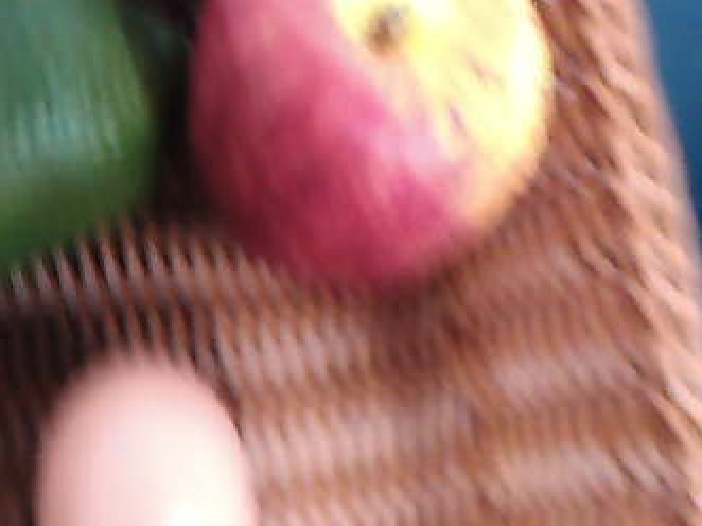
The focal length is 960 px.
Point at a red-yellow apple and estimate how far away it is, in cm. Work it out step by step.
Location: (374, 56)
Opposite edges: (194, 71), (546, 110)
Size in the image = √((546 - 194)² + (110 - 71)²) = 354 px
Physical size ≈ 6.7 cm
Distance = focal length · physical size / size in the image = 960 · 6.7 / 354 = 18.2 cm
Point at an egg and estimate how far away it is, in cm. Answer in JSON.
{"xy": [147, 522], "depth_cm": 18.8}
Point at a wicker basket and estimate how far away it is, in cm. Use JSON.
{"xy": [514, 427], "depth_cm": 22.6}
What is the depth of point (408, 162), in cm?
17.2
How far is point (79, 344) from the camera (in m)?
0.23
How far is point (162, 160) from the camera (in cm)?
20.2
